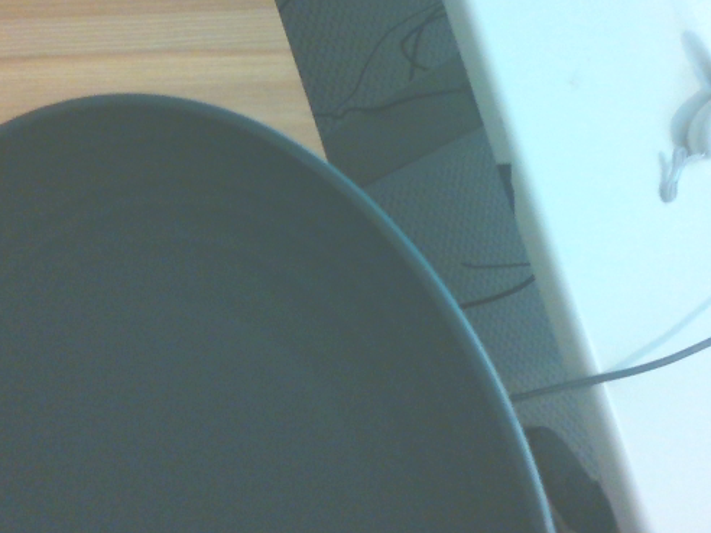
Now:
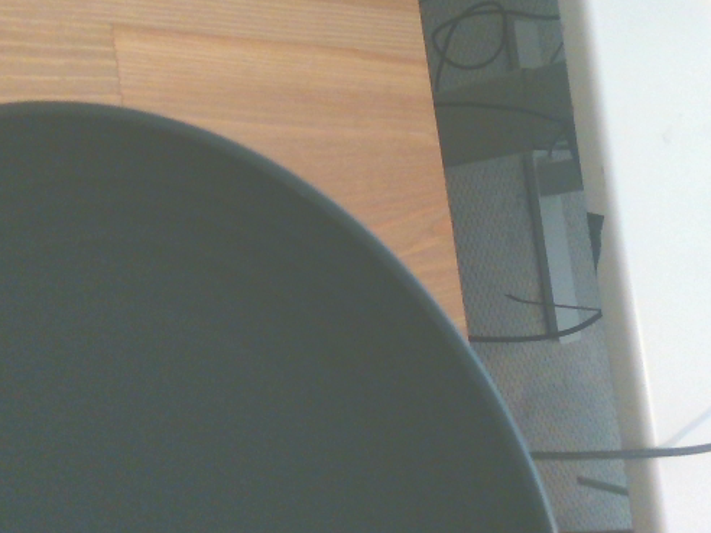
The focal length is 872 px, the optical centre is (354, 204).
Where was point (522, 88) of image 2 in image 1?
[459, 68]
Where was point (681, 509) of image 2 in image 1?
[641, 426]
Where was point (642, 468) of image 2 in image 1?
[588, 397]
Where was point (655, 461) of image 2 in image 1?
[602, 387]
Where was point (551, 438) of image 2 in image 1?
hidden
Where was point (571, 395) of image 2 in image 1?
hidden
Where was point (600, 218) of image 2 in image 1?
[508, 167]
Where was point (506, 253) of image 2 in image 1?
hidden
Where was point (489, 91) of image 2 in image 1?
[432, 78]
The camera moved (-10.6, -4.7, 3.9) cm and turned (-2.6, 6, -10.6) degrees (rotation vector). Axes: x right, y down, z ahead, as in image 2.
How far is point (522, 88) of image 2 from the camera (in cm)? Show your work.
In image 1: (459, 68)
Lens distortion: small
Without the rotation = (459, 68) rotated by (2.6, -6, 10.6) degrees = (395, 42)
Parallax in x = 395 - 522 = -127 px
Pixels from centre = 395 - 354 = 41 px
Depth = (focal length · move right - pixels from centre · move ahead) / parallax = (872 · (-10.6) - 41 · 3.9) / (-127) = (-9243.2 - 159.9) / (-127) = -9403.1 / (-127) = 74.0 cm
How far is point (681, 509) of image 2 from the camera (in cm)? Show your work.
In image 1: (641, 426)
Lens distortion: small
Without the rotation = (641, 426) rotated by (2.6, -6, 10.6) degrees = (501, 418)
Parallax in x = 501 - 681 = -180 px
Pixels from centre = 501 - 354 = 147 px
Depth = (focal length · move right - pixels from centre · move ahead) / parallax = (872 · (-10.6) - 147 · 3.9) / (-180) = (-9243.2 - 573.3) / (-180) = -9816.5 / (-180) = 54.5 cm
